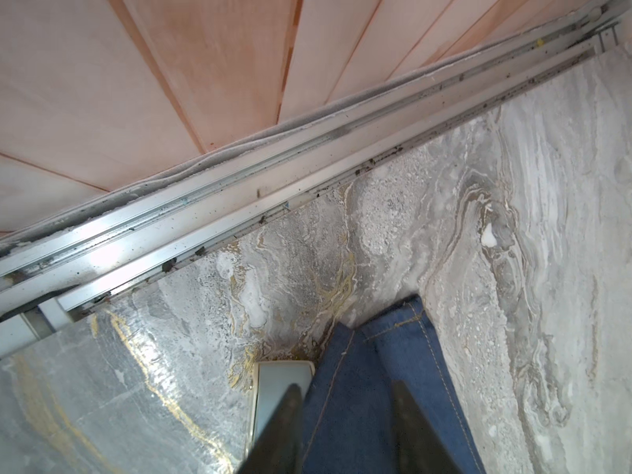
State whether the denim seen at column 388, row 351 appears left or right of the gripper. right
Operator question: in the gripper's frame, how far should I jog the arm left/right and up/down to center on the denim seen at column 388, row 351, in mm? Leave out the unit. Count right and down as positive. (35, 83)
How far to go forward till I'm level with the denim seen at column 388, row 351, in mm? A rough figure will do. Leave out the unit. 93
